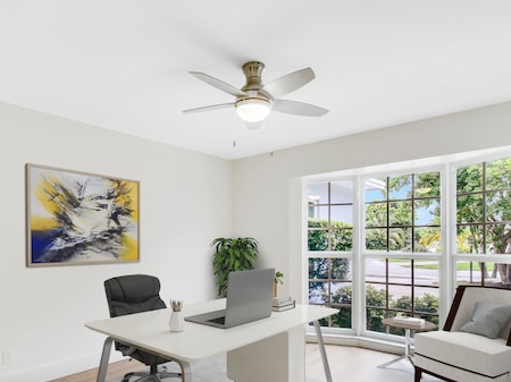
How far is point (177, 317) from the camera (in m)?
2.186
